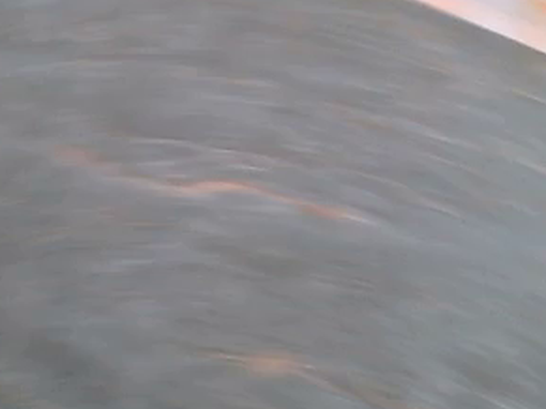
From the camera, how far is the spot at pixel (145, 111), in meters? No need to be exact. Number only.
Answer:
0.43
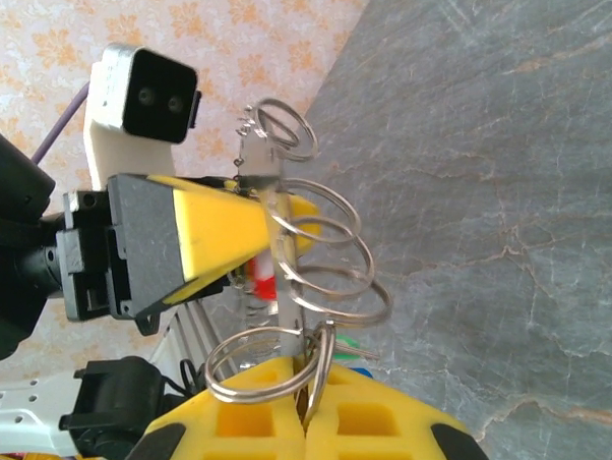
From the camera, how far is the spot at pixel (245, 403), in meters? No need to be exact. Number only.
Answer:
0.07
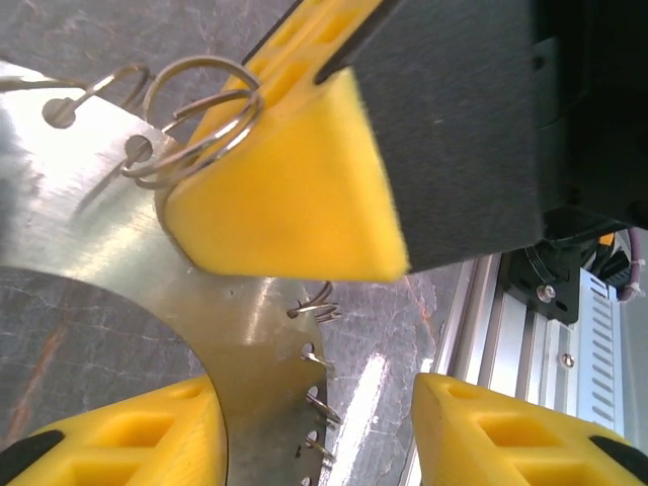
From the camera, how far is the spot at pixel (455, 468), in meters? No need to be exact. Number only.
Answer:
0.07
